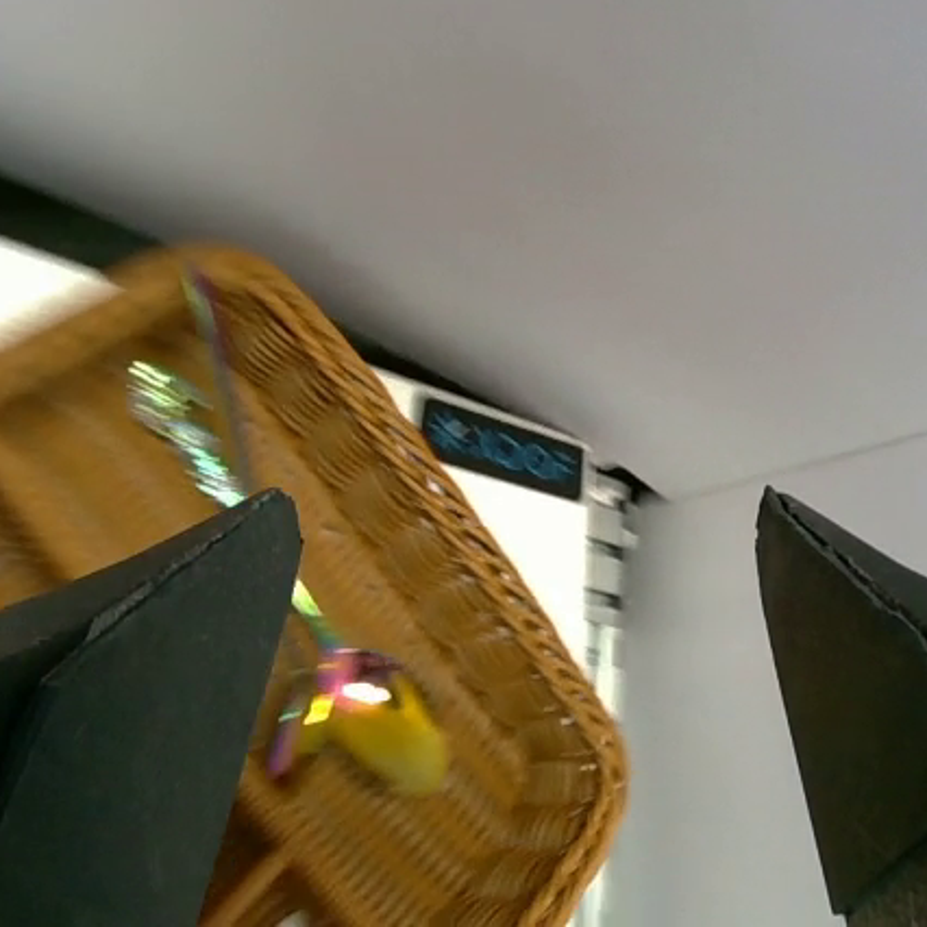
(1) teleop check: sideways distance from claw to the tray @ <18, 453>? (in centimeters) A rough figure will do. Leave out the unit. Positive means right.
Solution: -18
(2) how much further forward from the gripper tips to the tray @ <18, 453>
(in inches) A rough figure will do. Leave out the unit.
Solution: 3
